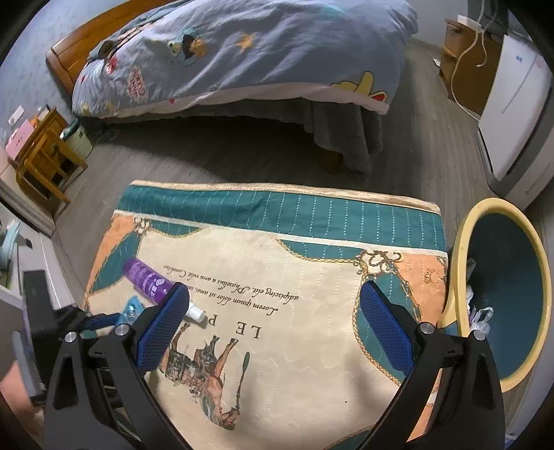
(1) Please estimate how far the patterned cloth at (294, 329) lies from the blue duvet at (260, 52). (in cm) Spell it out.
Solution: forty-two centimetres
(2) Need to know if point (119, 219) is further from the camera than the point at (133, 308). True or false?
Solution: true
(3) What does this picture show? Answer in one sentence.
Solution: It shows a gripper's view of a bedroom, with an object held or lying at the left of a decorated cloth and a bed in the background.
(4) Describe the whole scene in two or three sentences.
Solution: A decorated cloth with printed text and figures is spread out in a bedroom, with dark gripper fingers reaching in from the bottom of the view. Behind it is a bed with a patterned cover on a wood-look floor. A round, open container stands to the right, and a small wooden piece of furniture is at the far left.
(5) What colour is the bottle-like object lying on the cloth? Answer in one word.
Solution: Purple
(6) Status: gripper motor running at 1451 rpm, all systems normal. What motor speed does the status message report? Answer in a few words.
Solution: 1451 rpm
